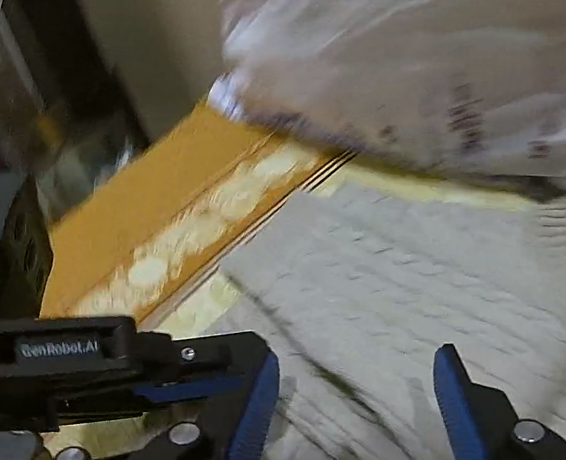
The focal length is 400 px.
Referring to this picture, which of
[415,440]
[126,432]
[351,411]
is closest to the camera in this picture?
[415,440]

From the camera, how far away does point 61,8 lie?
632 mm

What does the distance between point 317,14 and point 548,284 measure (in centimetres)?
21.8

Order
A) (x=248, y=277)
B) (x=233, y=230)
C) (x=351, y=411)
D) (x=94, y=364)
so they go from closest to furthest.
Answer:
(x=94, y=364)
(x=351, y=411)
(x=248, y=277)
(x=233, y=230)

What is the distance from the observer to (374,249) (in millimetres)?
235

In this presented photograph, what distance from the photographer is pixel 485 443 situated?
0.068 metres

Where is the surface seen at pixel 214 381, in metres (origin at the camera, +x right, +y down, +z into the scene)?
(-0.028, 0.058, 0.148)

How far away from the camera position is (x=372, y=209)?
0.258 m

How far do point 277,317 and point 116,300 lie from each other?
0.484ft

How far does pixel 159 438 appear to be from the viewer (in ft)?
0.245

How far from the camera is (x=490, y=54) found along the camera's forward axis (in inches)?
7.10

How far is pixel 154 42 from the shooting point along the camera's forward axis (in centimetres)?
75.0

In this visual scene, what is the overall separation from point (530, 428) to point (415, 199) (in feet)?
0.714

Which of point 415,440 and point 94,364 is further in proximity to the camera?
point 415,440

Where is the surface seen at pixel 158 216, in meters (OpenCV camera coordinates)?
(-0.117, -0.014, 0.362)

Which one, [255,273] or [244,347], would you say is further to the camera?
[255,273]

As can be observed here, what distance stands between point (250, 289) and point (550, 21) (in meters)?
0.228

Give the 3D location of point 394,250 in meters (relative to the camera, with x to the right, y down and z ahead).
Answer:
(0.065, 0.012, 0.229)

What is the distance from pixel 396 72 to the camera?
225mm

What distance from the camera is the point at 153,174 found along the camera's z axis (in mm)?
427

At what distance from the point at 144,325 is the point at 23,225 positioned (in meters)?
0.131

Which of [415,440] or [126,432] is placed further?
[126,432]

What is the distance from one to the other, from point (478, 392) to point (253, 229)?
230 mm
